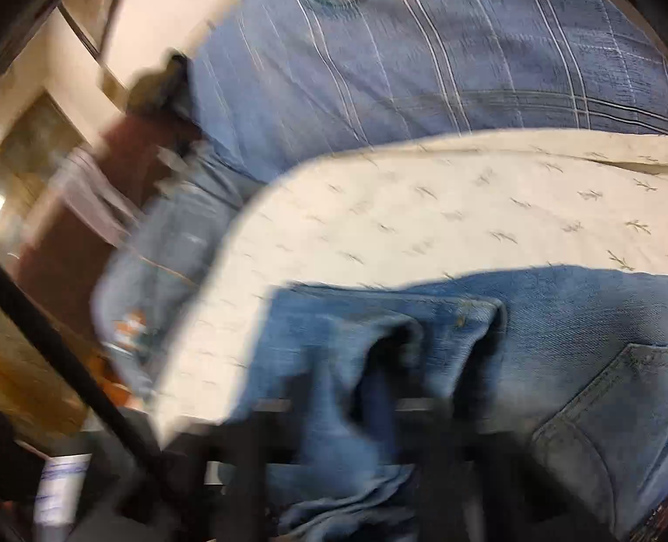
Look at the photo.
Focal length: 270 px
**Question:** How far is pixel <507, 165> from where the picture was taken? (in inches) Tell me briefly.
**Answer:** From the lens, pixel <507, 165> is about 8in away.

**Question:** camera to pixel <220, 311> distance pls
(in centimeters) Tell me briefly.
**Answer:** In this image, the depth of pixel <220, 311> is roughly 34cm.

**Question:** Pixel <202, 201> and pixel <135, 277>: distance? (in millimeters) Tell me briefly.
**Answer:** As the crow flies, pixel <202, 201> to pixel <135, 277> is 213mm.

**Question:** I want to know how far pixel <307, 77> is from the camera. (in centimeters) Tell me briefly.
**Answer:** From the lens, pixel <307, 77> is about 32cm away.

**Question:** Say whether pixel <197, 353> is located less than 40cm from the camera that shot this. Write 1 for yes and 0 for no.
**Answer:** 1

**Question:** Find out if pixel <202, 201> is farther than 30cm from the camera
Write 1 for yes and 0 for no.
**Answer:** 1

